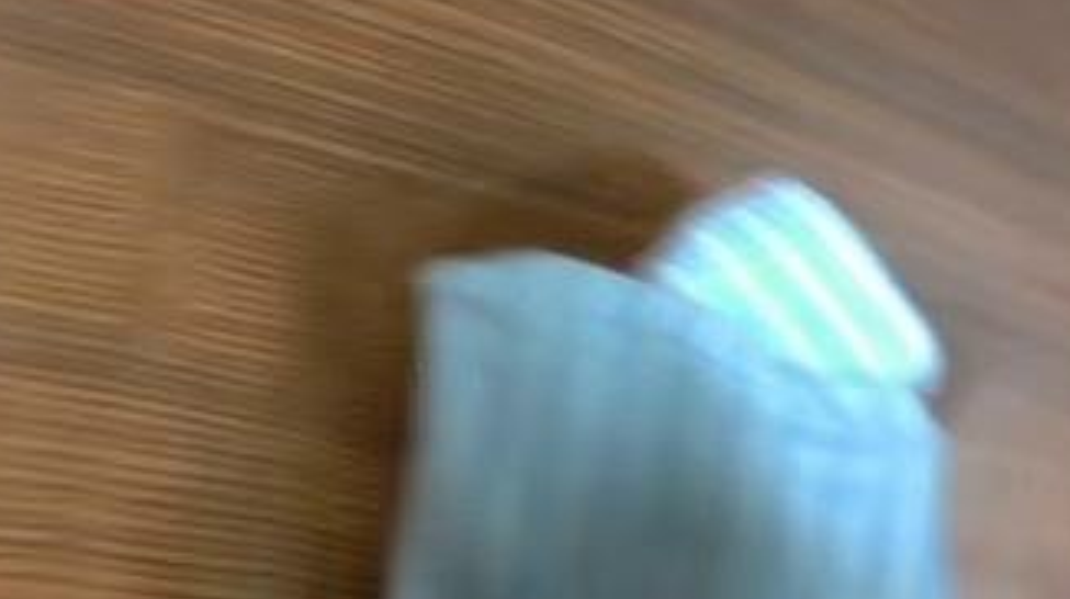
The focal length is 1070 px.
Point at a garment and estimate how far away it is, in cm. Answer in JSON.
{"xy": [676, 531], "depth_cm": 19.3}
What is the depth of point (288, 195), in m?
0.199
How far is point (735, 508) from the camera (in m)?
0.192
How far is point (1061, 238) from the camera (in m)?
0.271
